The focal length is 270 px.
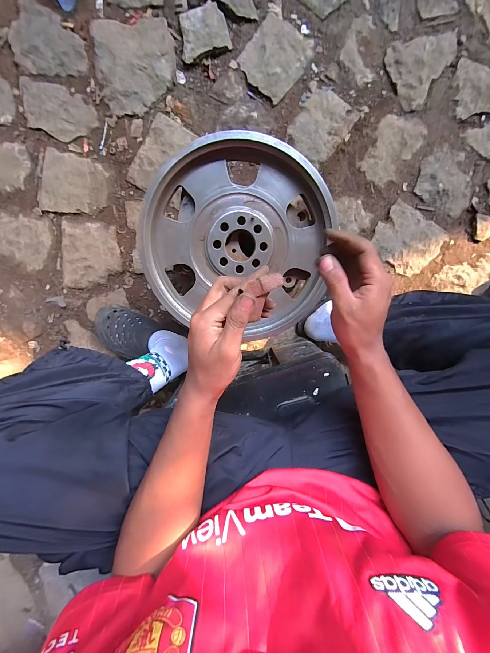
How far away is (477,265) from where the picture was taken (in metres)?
0.749

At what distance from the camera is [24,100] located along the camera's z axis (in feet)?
2.095

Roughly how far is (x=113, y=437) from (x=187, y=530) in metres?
0.145

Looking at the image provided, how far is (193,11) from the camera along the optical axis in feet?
2.030

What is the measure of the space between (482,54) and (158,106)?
82.4cm

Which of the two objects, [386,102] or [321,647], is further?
[386,102]

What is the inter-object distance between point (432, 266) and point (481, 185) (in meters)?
0.241

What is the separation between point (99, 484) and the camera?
320 millimetres

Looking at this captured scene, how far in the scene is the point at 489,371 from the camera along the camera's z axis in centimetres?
35.0

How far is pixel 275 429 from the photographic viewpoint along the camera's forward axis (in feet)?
1.418

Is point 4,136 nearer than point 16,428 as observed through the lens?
No

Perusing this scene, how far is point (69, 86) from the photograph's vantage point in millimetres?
639

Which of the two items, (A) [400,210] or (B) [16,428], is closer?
(B) [16,428]

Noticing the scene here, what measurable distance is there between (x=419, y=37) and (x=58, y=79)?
0.875m

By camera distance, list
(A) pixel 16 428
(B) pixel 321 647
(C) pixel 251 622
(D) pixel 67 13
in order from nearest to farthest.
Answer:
(B) pixel 321 647
(C) pixel 251 622
(A) pixel 16 428
(D) pixel 67 13

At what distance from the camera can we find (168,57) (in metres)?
0.636

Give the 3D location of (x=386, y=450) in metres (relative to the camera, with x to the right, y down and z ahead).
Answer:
(0.169, 0.148, 0.323)

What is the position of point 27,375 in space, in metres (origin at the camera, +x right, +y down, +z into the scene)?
(-0.330, 0.074, 0.409)

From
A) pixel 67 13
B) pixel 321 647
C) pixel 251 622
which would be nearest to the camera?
pixel 321 647

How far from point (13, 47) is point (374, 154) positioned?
884mm

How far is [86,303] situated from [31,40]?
59.8 centimetres

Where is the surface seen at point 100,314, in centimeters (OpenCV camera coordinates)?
(-34.6, -2.9, 64.8)

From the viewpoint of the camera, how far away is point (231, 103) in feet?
2.191
